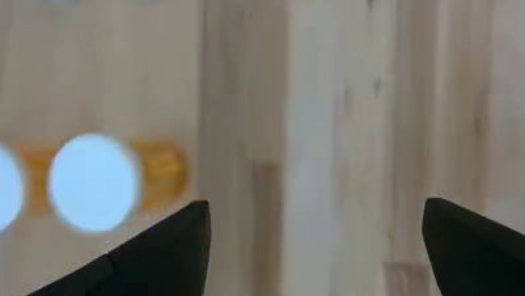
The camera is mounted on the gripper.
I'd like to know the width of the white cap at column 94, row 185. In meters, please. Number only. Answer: 0.044
